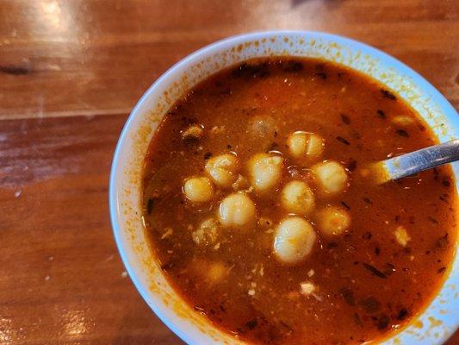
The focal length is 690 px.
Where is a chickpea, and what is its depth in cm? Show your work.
Position in the image: (294, 240)
Edge pixels: (285, 262), (301, 217)
Size in the image = √((301 - 285)² + (262 - 217)²) = 48 px
Physical size ≈ 1.4 cm
Distance = focal length · physical size / size in the image = 690 · 1.4 / 48 = 20.1 cm
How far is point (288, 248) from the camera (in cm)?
19.3
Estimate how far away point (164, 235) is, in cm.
19.6
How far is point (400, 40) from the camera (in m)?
0.240
